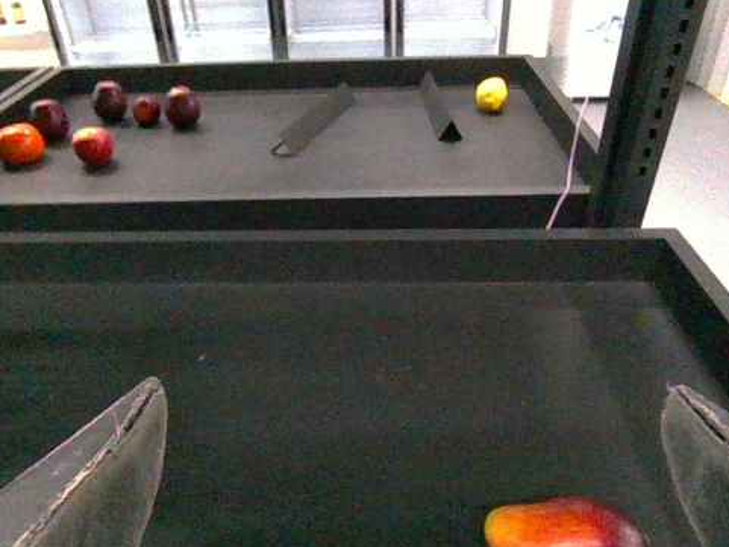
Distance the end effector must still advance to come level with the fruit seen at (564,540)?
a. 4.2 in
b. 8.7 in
b.
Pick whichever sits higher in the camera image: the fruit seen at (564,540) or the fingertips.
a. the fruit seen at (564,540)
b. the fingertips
b.
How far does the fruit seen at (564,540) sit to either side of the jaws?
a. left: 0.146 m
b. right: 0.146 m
b.
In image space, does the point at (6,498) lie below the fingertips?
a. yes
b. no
a.
